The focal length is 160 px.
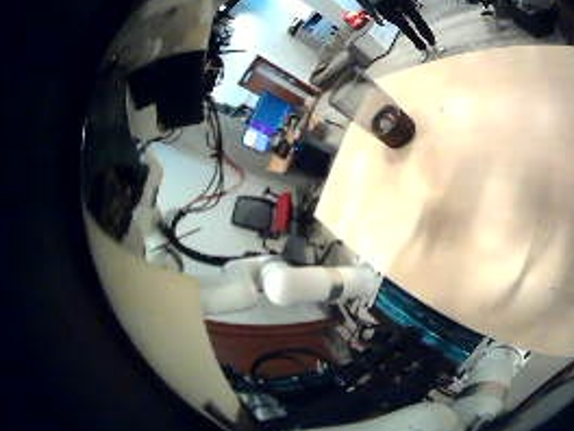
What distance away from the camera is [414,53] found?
908mm

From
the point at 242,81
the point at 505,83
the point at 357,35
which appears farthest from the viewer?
the point at 242,81

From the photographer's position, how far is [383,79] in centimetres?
48.4

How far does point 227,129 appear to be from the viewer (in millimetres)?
2326

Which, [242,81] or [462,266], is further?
[242,81]

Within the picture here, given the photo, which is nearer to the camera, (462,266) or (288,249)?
(462,266)

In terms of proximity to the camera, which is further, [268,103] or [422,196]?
[268,103]

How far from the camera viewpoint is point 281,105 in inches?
64.32

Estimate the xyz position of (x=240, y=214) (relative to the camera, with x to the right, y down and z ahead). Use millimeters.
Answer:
(-595, 2, 2248)

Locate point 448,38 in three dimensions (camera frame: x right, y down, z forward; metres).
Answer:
(1.468, -1.936, 0.425)

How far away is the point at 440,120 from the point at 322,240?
75.13 inches

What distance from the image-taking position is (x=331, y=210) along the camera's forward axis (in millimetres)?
681

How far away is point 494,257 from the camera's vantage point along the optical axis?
0.132 m

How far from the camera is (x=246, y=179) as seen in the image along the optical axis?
2.599m

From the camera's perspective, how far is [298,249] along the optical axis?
145.5cm

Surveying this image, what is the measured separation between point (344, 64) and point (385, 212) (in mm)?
3180

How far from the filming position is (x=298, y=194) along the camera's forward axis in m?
2.821

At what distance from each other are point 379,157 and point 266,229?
6.291 feet

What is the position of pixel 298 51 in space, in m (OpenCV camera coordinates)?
(-0.234, -3.860, 2.914)

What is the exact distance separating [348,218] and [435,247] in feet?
1.076

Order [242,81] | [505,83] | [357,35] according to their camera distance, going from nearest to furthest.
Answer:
[505,83] → [357,35] → [242,81]

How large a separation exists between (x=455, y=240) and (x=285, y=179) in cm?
266.7

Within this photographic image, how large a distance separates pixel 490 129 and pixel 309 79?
14.224 ft
